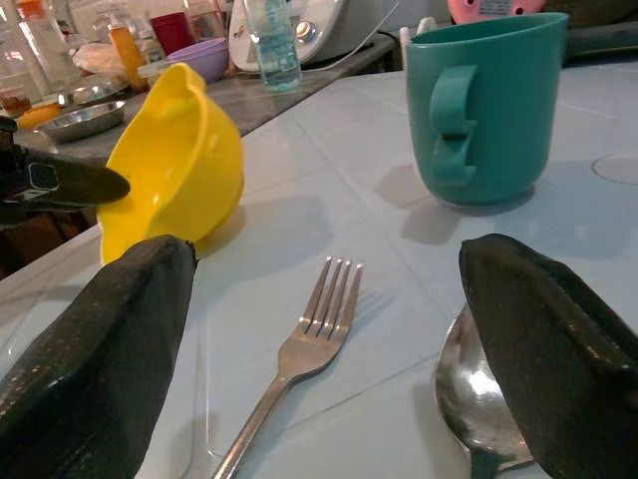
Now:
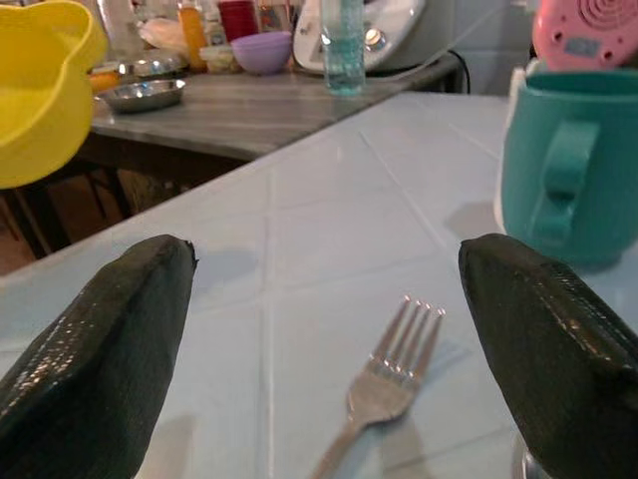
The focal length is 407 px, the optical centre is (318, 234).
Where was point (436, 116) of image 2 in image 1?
[370, 95]
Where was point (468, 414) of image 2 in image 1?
[391, 352]
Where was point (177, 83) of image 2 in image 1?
[117, 104]
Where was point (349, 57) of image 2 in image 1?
[281, 52]
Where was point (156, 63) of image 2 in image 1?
[95, 88]
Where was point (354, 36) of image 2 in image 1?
[282, 31]
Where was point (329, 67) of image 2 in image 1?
[264, 65]
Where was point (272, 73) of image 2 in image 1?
[214, 80]
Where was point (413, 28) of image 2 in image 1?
[341, 14]
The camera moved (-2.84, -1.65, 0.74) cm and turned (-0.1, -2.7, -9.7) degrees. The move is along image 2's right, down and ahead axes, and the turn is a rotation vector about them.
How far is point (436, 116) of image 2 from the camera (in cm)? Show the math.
Same point in image 1: (370, 95)
Lens distortion: small
Corrected for the turn = (370, 95) rotated by (0.1, 2.7, 9.7) degrees = (413, 105)
Parallax in x = 413 − 436 = -23 px
Pixels from centre = 413 − 318 = 95 px
Depth = (focal length × move right − pixels from centre × move ahead) / parallax = (407 × (-2.84) − 95 × 0.74) / (-23) = (-1155.88 − 70.3) / (-23) = -1226.18 / (-23) = 53.3 cm
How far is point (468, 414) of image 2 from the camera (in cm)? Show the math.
Same point in image 1: (391, 352)
Lens distortion: small
Corrected for the turn = (391, 352) rotated by (0.1, 2.7, 9.7) degrees = (390, 365)
Parallax in x = 390 − 468 = -78 px
Pixels from centre = 390 − 318 = 72 px
Depth = (focal length × move right − pixels from centre × move ahead) / parallax = (407 × (-2.84) − 72 × 0.74) / (-78) = (-1155.88 − 53.28) / (-78) = -1209.16 / (-78) = 15.5 cm
